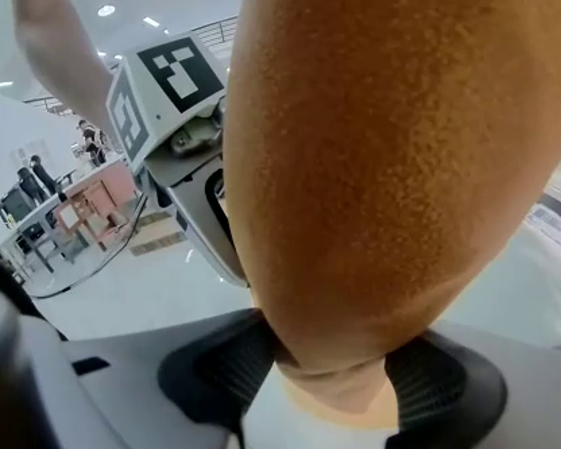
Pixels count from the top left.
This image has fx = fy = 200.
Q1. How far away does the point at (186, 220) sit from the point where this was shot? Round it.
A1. roughly 15 centimeters

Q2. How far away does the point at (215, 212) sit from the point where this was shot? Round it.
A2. roughly 15 centimeters

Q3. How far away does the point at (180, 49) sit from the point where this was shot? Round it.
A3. roughly 12 centimeters

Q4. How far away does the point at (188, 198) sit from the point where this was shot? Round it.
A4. roughly 15 centimeters

